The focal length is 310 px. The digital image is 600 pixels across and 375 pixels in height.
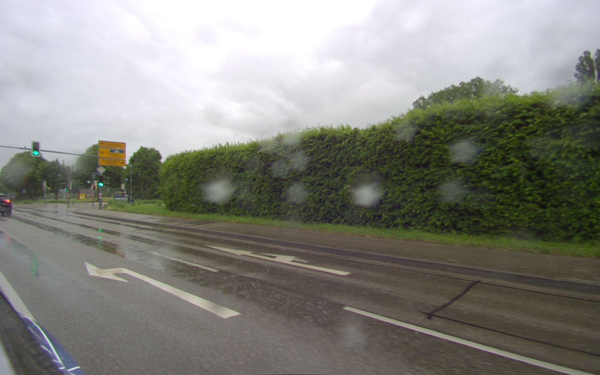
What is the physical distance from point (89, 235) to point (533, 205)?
14099mm

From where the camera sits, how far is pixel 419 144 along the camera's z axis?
9.99 m

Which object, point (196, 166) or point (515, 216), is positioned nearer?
point (515, 216)

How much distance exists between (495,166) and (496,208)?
1135mm

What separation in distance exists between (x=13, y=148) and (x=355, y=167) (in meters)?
31.5

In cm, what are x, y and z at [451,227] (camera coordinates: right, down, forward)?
(477, 121, 952)

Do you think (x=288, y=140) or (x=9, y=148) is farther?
(x=9, y=148)

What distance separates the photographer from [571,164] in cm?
747

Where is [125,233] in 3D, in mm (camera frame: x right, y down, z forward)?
(-6561, 1755, 12027)

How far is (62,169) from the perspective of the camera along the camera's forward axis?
67.4m

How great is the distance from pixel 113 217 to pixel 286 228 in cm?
1250

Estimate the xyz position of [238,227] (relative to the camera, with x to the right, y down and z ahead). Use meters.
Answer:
(-2.37, 1.65, 13.03)

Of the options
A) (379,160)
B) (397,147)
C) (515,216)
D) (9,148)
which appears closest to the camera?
(515,216)

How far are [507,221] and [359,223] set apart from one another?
4561mm

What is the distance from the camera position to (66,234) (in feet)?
38.4

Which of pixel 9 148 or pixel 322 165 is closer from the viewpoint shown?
pixel 322 165

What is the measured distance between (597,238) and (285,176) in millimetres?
10153

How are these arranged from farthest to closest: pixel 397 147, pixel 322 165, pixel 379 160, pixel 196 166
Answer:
pixel 196 166 → pixel 322 165 → pixel 379 160 → pixel 397 147

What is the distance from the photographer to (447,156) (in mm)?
9367

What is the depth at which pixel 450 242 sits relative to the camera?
26.7 feet

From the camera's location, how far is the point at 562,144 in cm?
758

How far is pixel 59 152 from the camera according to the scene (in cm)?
2936

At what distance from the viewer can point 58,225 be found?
49.9ft
